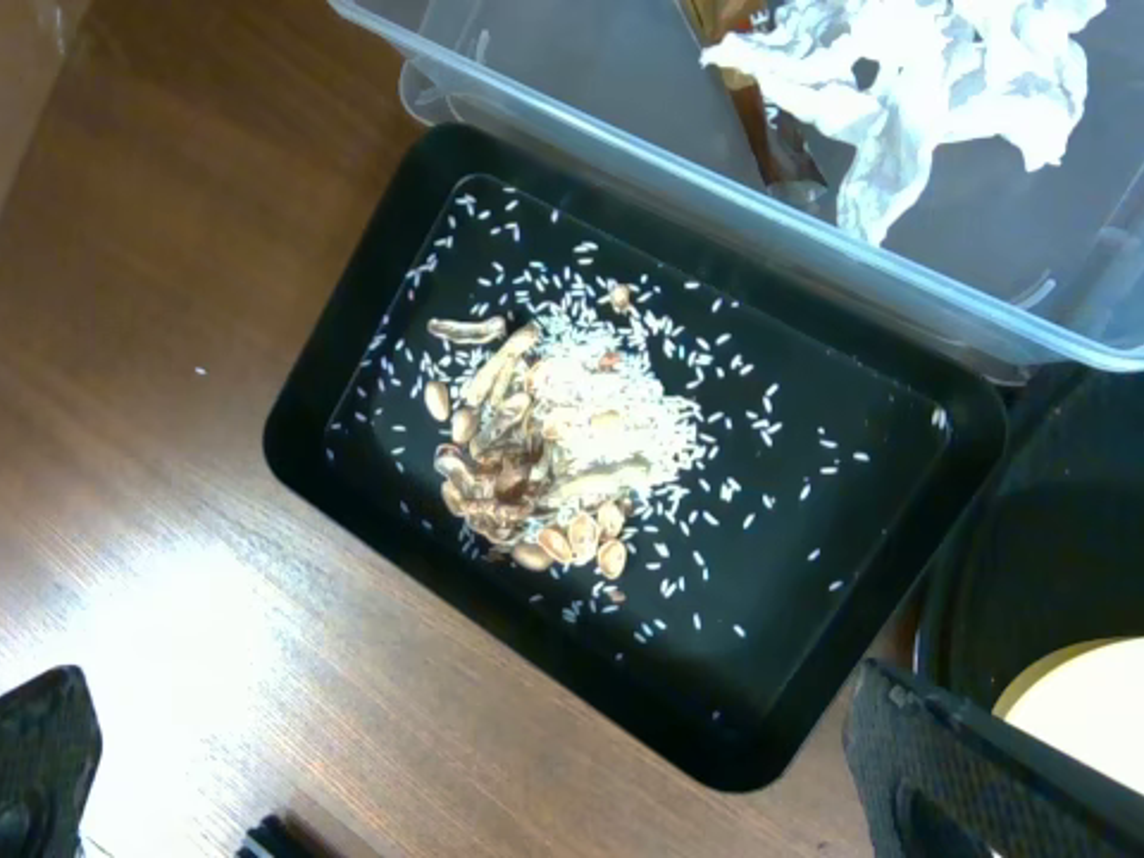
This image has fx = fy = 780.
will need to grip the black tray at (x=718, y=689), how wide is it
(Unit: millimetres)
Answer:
About 201 millimetres, judging by the image.
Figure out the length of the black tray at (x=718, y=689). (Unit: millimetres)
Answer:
282 millimetres end to end.
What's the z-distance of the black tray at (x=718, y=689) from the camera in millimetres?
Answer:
The camera is 339 millimetres from the black tray at (x=718, y=689).
